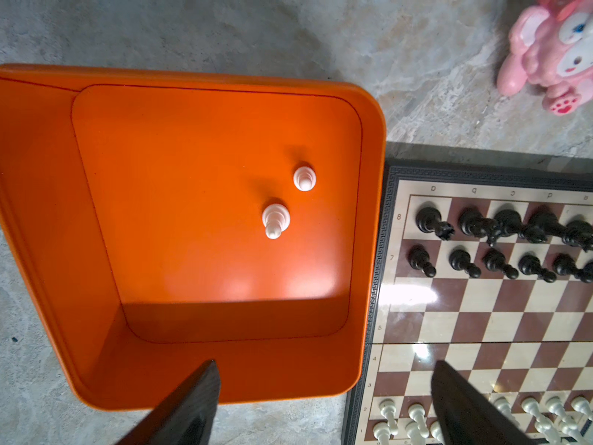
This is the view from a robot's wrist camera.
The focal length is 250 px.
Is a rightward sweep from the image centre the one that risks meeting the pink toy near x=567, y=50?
yes

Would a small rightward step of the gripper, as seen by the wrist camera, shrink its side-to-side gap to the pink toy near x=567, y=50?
yes

